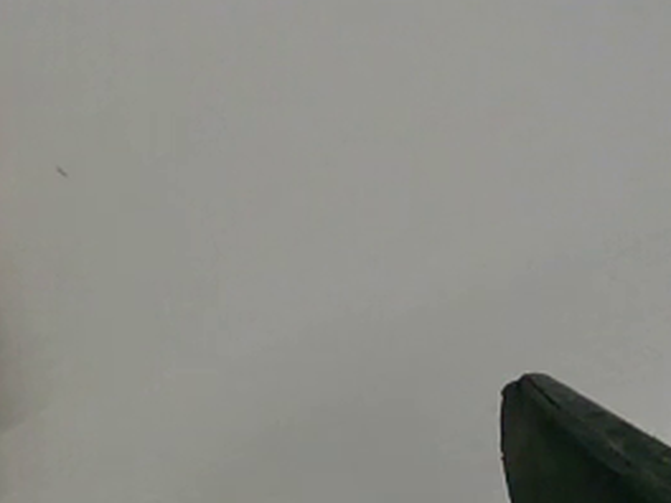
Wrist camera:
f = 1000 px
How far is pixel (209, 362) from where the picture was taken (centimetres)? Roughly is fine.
35 cm
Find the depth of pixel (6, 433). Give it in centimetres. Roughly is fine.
34 cm
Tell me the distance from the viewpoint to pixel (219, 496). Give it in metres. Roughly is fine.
0.32 m
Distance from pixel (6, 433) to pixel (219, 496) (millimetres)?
80 mm
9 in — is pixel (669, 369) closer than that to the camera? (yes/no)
no
